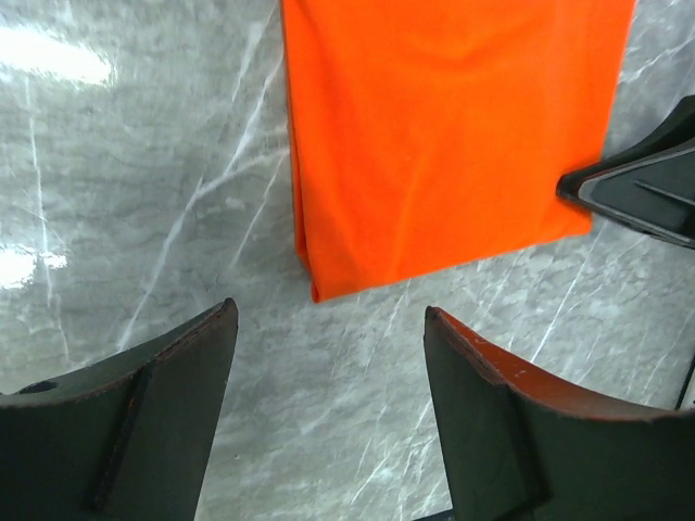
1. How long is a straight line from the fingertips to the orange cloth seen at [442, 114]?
5.1 inches.
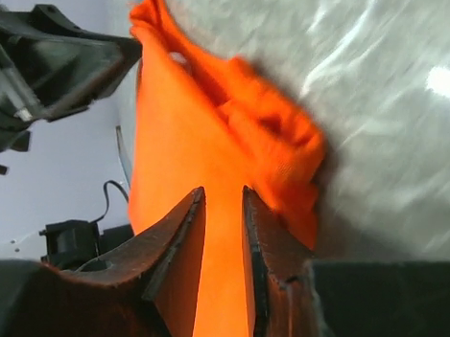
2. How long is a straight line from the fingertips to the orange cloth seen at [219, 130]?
1.2 inches.
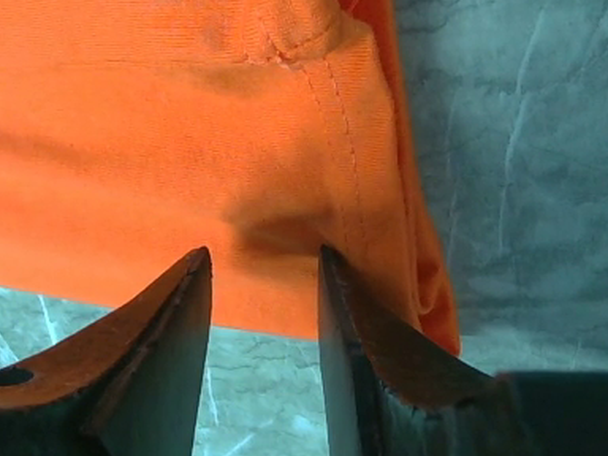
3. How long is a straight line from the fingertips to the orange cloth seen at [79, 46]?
2.6 inches.
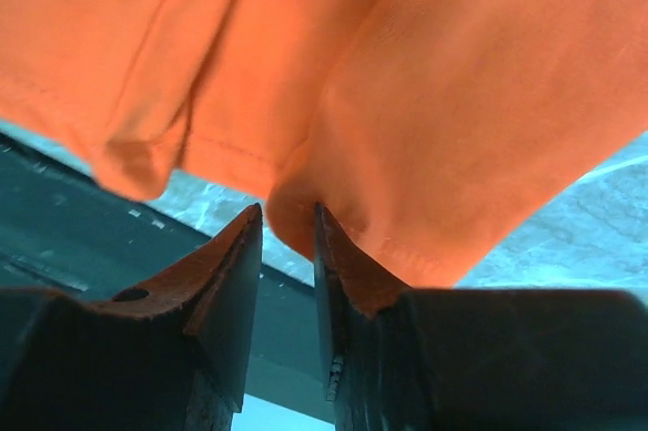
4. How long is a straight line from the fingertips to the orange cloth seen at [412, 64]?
2.5 inches.
